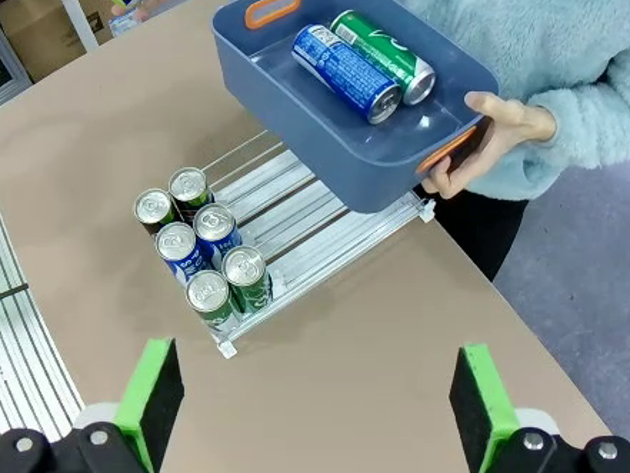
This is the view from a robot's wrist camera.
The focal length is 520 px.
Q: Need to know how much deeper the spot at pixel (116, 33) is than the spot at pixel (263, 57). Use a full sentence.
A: The additional distance from the camera to the spot at pixel (116, 33), beyond the spot at pixel (263, 57), is 142.4 centimetres.
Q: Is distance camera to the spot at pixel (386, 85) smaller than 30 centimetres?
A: No
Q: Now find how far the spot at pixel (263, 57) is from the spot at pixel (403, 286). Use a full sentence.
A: The vector from the spot at pixel (403, 286) to the spot at pixel (263, 57) has a length of 37.7 centimetres.
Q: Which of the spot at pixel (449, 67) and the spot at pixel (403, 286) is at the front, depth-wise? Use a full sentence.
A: Between the spot at pixel (403, 286) and the spot at pixel (449, 67), the nearer to the camera turns out to be the spot at pixel (449, 67).
